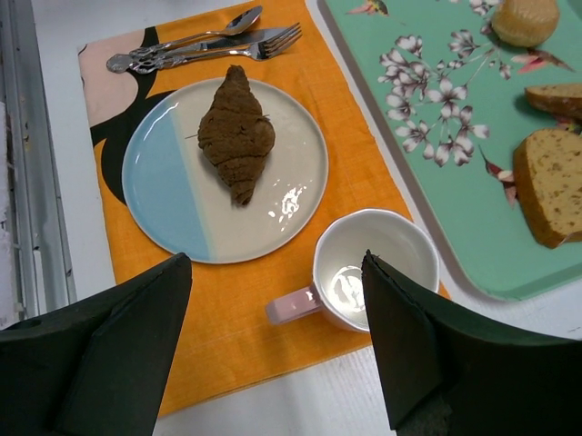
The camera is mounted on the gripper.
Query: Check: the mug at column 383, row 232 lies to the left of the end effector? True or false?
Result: false
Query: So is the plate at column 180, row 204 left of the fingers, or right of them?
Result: left
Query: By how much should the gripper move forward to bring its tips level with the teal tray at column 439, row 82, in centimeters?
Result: 30.3
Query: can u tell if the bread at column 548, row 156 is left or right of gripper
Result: right
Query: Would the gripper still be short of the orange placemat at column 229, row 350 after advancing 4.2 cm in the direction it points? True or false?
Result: false
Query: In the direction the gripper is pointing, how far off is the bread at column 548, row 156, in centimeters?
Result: 19.3
